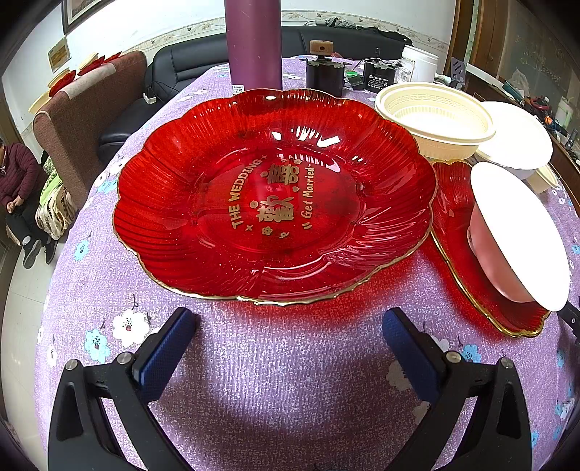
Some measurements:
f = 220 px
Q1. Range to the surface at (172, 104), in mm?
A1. 274 mm

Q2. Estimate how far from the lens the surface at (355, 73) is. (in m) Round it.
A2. 0.30 m

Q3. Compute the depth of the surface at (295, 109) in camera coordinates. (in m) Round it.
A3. 0.18 m

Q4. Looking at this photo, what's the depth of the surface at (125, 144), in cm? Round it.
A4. 21 cm

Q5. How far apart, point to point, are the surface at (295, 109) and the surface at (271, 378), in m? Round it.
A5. 0.21 m

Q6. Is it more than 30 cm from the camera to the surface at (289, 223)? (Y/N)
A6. N

